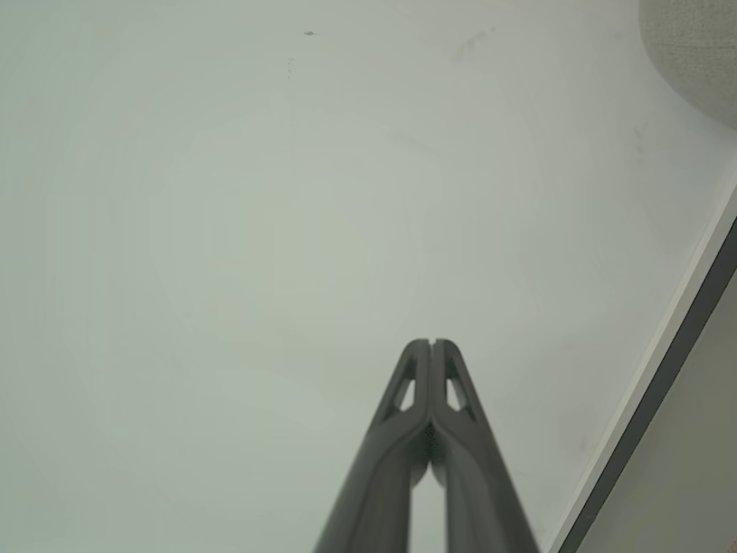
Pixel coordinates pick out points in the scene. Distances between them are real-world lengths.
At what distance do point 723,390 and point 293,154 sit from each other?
25.50 inches

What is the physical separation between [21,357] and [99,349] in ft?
0.377

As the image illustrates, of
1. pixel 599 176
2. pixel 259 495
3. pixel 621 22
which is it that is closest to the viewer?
pixel 621 22

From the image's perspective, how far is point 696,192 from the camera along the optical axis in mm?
517

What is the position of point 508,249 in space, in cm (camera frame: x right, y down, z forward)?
(18.0, -3.7, 56.2)

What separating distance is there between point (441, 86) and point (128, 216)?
395mm

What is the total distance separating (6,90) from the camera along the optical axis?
0.519m

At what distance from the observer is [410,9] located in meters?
0.464

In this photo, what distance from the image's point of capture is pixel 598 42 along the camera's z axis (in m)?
0.460

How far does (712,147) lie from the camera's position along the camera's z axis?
49.3cm

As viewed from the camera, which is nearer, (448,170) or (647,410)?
(448,170)

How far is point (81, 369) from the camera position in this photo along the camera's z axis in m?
0.671

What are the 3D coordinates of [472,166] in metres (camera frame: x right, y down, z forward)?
(0.120, -0.130, 0.522)

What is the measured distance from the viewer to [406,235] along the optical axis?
0.563 metres

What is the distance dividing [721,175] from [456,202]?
1.122 ft

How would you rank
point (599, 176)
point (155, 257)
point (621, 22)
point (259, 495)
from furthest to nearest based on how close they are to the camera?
point (259, 495), point (155, 257), point (599, 176), point (621, 22)

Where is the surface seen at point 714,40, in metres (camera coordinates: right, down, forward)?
(0.203, -0.142, 0.241)

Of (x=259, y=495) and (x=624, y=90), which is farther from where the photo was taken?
(x=259, y=495)

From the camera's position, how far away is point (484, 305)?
598mm

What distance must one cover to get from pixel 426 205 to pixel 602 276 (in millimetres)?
266

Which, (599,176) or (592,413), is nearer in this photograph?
(599,176)

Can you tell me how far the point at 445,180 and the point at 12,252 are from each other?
538 mm

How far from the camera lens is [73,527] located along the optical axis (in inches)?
32.45
